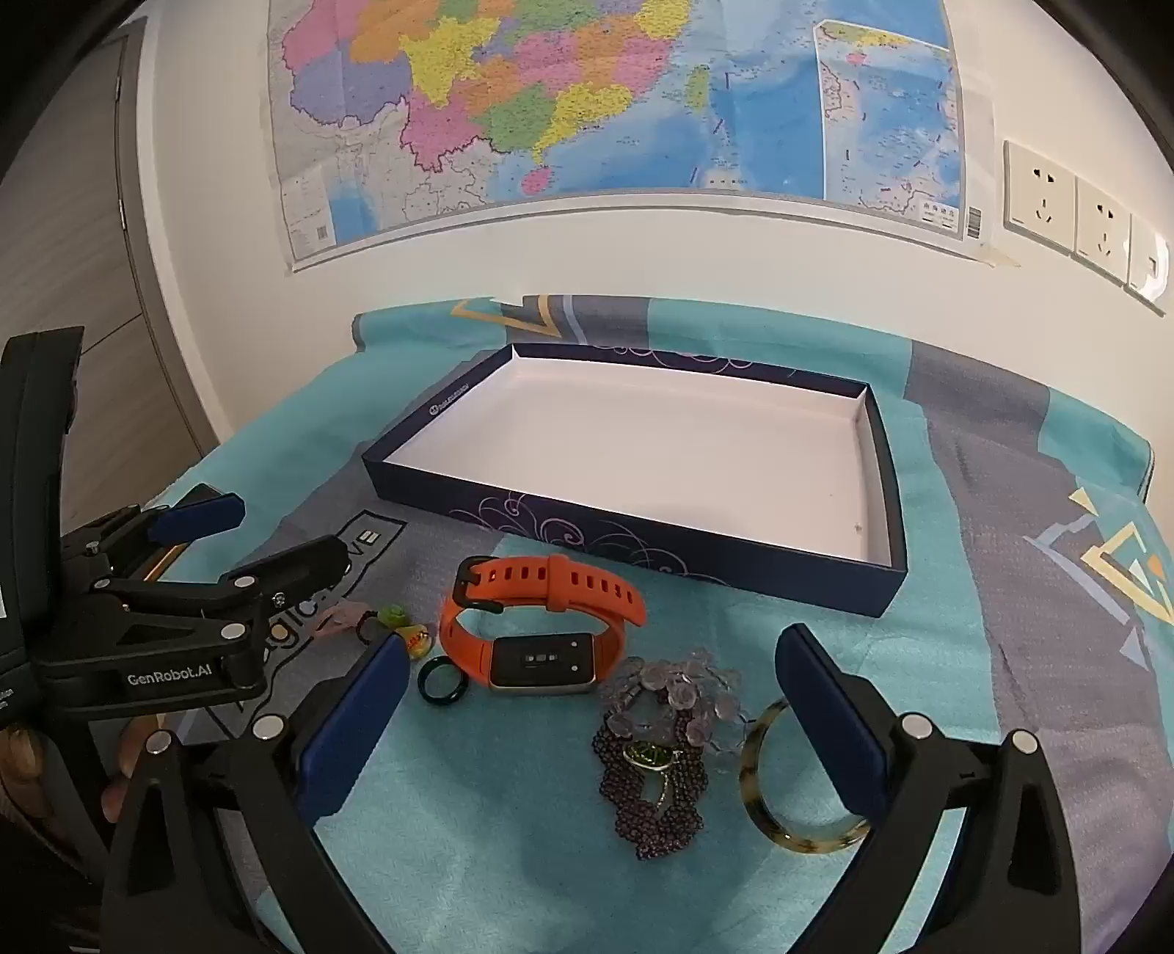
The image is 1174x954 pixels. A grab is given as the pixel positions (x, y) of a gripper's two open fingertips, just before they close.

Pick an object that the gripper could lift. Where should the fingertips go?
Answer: [[704, 786], [791, 773]]

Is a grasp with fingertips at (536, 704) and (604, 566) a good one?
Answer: Yes

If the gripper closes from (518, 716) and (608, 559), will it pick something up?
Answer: Yes

